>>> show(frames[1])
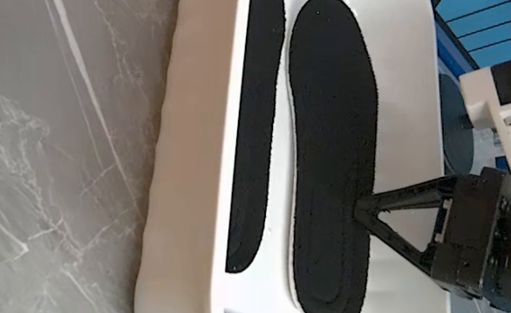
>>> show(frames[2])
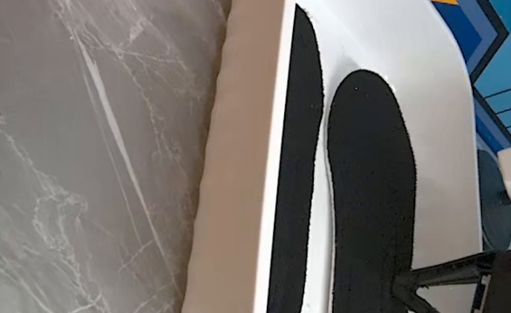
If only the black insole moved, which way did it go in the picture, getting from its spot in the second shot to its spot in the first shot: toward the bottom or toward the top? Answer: toward the top
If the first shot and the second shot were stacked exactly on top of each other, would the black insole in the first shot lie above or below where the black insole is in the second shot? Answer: above
